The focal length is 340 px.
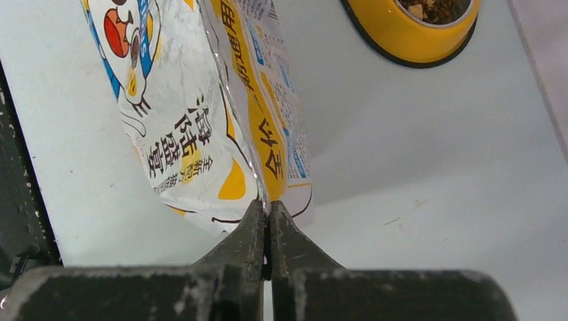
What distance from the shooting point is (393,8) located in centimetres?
45.0

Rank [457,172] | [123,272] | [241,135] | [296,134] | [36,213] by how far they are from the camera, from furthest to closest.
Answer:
[457,172] > [36,213] > [296,134] > [241,135] > [123,272]

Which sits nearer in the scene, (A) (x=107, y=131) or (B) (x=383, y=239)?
(A) (x=107, y=131)

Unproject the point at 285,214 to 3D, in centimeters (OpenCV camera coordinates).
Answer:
(0.0, 2.0, 12.3)

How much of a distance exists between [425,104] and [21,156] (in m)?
0.511

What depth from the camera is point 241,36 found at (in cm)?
18.9

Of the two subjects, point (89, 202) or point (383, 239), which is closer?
point (89, 202)

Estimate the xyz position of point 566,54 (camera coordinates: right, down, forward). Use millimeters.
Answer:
(416, -157, 521)

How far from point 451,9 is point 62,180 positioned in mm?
550

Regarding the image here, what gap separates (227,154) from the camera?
161mm

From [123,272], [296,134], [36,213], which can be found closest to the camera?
[123,272]

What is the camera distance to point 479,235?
19.28 inches

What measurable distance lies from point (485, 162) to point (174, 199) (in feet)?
1.538

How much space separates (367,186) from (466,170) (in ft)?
0.523

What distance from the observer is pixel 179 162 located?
8.08 inches

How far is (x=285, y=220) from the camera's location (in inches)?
4.57

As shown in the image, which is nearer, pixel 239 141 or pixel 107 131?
pixel 239 141

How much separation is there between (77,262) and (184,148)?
0.848ft

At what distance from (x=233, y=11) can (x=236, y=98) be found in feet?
0.205

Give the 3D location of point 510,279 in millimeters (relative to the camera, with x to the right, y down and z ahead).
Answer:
(323, 170, 494)

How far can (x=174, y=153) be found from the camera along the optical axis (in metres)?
0.212

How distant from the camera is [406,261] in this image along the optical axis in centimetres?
45.6

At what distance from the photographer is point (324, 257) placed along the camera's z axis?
0.084 m
